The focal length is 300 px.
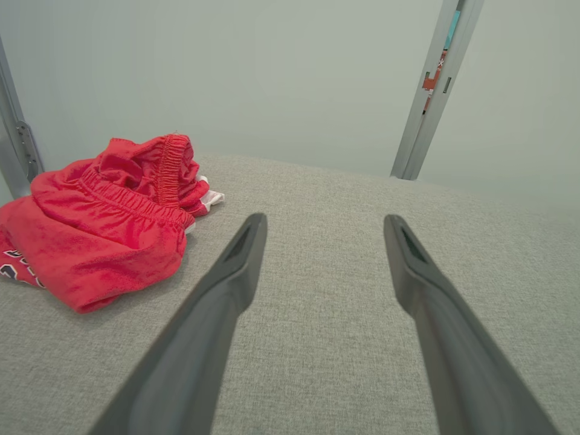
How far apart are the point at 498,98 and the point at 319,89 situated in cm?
41.3

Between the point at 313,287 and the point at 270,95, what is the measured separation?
1.856ft

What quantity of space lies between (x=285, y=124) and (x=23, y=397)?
65.5 cm

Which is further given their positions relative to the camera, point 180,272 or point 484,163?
point 484,163

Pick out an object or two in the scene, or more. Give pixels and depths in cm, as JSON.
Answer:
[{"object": "elastic waistband", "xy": [128, 203], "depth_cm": 24.4}]

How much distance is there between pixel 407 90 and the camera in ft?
2.117

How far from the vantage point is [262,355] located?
19.6cm

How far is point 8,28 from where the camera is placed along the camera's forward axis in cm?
66.2

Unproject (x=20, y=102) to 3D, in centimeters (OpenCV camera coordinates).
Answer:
(-67.6, -28.9, 76.0)

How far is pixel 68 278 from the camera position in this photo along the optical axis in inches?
7.77

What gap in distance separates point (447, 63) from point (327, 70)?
10.36 inches

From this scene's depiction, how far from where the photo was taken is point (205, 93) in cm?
70.2

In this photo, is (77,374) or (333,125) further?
(333,125)

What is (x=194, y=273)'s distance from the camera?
0.246 meters

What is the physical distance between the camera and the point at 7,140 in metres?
0.698

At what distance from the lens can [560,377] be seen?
194 mm

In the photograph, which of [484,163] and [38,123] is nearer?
[484,163]

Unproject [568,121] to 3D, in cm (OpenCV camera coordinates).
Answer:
(67.3, -23.1, 63.5)
